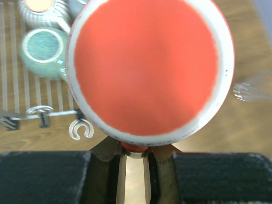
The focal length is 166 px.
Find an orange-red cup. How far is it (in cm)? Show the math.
Position in the image: (149, 68)
Opposite edges: (67, 76), (232, 76)
Span in pixels = 232 - 67 = 165 px
Real span ~ 8.3 cm
Depth = focal length * real span / span in pixels = 166 * 8.3 / 165 = 8.4 cm
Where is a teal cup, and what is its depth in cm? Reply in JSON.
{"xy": [42, 53], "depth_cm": 32.2}
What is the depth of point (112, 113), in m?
0.083
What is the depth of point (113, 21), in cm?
8.3
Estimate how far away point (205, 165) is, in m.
0.032
